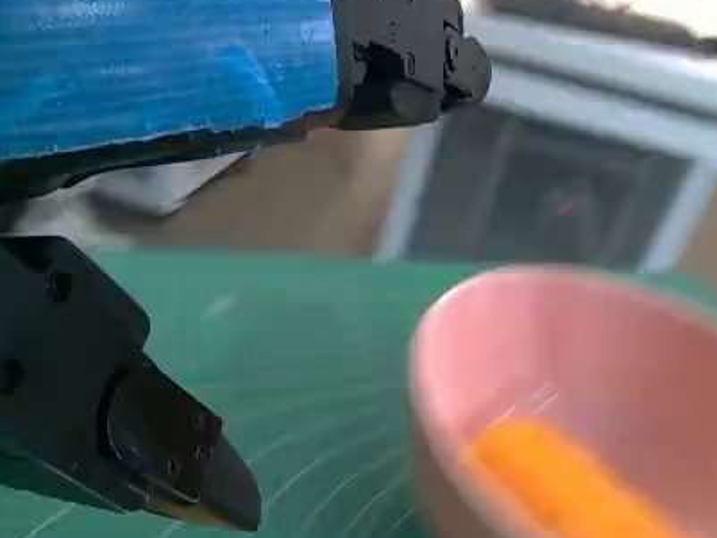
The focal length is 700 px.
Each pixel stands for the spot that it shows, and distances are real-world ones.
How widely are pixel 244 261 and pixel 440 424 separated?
244 millimetres

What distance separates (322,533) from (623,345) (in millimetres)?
181

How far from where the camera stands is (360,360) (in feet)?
1.329

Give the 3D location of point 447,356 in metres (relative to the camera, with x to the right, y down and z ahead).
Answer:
(0.040, 0.039, 0.320)

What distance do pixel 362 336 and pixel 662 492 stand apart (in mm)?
176

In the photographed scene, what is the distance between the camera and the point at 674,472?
34.7 centimetres

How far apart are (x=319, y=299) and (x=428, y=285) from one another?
8.3cm

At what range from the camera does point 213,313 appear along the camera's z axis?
411 mm

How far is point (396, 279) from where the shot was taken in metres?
0.480

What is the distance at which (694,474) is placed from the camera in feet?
1.122

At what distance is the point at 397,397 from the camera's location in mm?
387

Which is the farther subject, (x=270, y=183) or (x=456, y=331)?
(x=270, y=183)

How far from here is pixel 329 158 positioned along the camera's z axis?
6.802 ft

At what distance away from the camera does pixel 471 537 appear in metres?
0.236

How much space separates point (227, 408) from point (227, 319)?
6.9 centimetres

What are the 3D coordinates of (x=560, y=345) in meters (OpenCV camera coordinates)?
(0.106, 0.040, 0.374)

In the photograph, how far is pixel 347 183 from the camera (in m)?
1.962

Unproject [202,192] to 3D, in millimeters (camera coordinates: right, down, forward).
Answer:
(-393, -195, 1752)

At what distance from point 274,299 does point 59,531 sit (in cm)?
18.8
